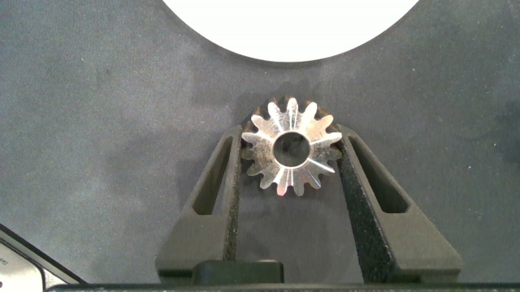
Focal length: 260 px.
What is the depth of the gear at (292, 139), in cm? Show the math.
Physical size ≈ 3.8 cm
Opposite edges: (292, 97), (292, 185)
Size in pixels = 185 − 97 = 88 px
Distance = focal length × physical size / size in pixels = 260 × 3.8 / 88 = 11.2 cm
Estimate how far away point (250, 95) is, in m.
0.12
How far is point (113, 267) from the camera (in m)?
0.16
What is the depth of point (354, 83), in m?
0.12
